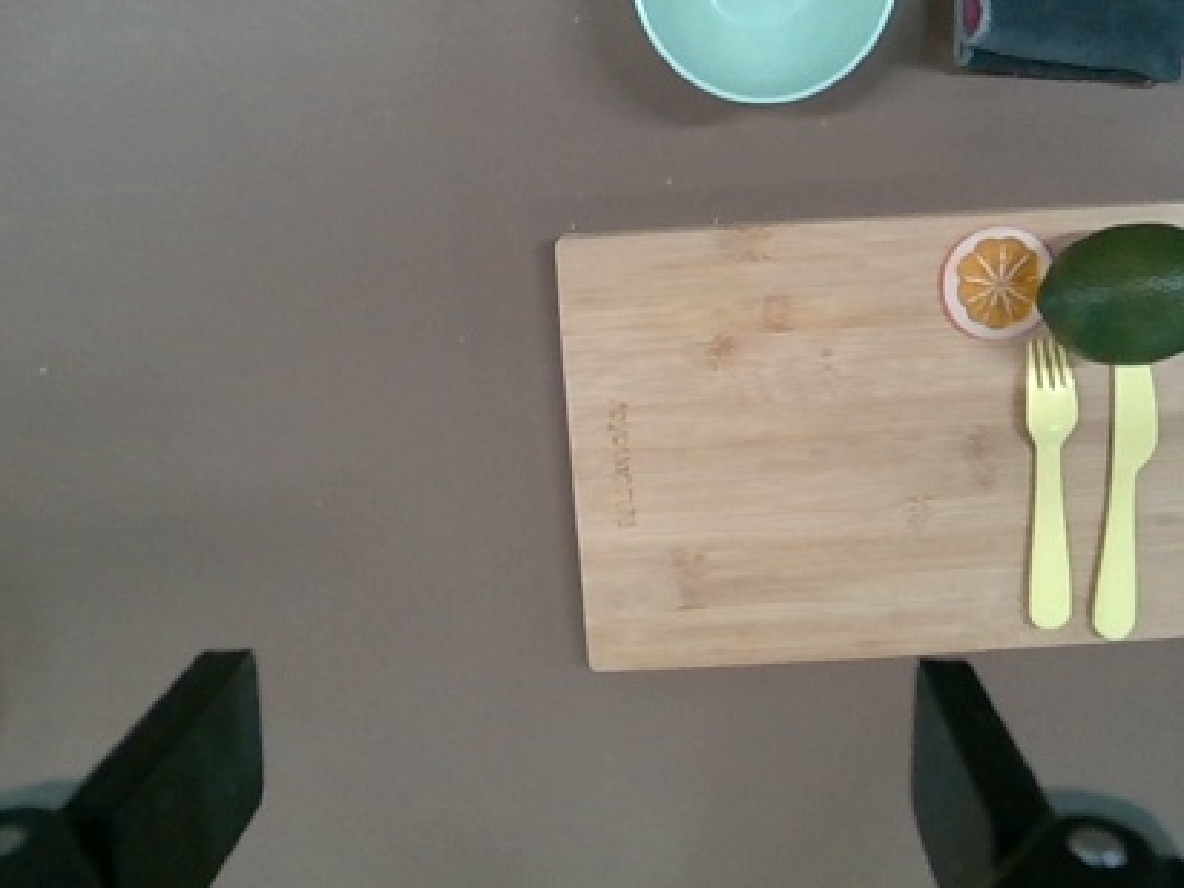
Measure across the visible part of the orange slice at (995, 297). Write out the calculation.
Physical size ≈ 5.5 cm
Edges: (995, 228), (995, 337)
Apparent size = 337 - 228 = 109 px
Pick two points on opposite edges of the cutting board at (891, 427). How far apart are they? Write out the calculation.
Physical size ≈ 23.7 cm
Edges: (879, 220), (906, 653)
Apparent size = √((906 - 879)² + (653 - 220)²) = 434 px
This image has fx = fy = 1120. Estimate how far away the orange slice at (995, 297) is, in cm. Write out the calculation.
Depth = focal length × physical size / apparent size = 1120 × 5.5 / 109 = 56.5 cm
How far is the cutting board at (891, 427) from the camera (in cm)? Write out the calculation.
Depth = focal length × physical size / apparent size = 1120 × 23.7 / 434 = 61.2 cm
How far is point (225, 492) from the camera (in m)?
0.60
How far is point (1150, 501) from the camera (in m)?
0.58
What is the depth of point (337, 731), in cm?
62.4
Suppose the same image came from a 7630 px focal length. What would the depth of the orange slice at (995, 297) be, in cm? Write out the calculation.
Depth = focal length × physical size / apparent size = 7630 × 5.5 / 109 = 385.0 cm
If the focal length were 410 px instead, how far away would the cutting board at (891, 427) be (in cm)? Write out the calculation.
Depth = focal length × physical size / apparent size = 410 × 23.7 / 434 = 22.4 cm
